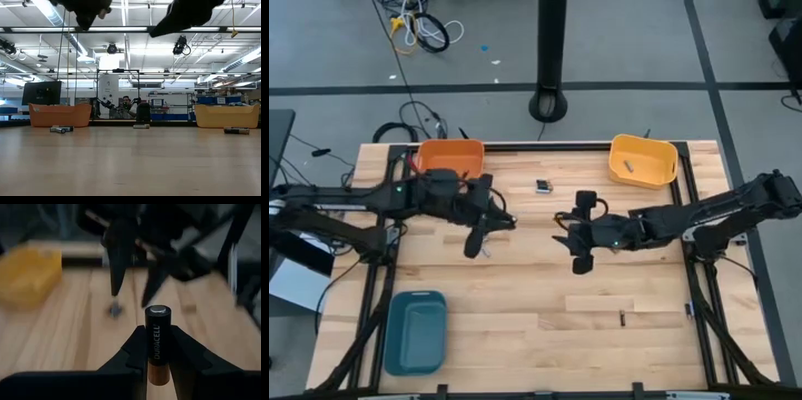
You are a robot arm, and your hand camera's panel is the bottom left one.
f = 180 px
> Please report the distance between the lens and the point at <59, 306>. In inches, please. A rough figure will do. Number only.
19
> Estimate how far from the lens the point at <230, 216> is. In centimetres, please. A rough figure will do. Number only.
53
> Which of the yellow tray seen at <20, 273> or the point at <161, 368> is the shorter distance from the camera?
point at <161, 368>
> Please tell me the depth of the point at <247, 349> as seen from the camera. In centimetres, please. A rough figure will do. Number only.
41
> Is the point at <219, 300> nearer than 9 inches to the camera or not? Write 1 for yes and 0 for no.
0
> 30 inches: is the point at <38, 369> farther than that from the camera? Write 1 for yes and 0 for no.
0
